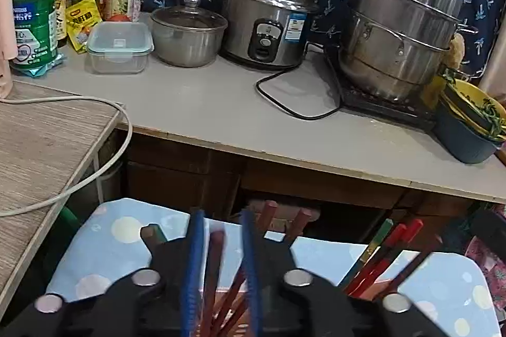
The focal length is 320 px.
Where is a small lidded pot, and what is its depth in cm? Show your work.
Pixel: (188, 36)
Edge pixels: (150, 21), (220, 43)
Size in the image = √((220 - 150)² + (43 - 21)²) = 73 px
Real size ≈ 17.7 cm
Depth = focal length · real size / size in the image = 320 · 17.7 / 73 = 77.6 cm
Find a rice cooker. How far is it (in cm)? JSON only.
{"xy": [269, 23], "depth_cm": 72.2}
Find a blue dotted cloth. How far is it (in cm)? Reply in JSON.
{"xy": [117, 248], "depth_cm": 39.0}
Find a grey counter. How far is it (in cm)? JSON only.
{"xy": [232, 112], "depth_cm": 63.5}
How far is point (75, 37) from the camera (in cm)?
75.5
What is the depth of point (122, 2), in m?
0.821
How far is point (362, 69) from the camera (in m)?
0.708
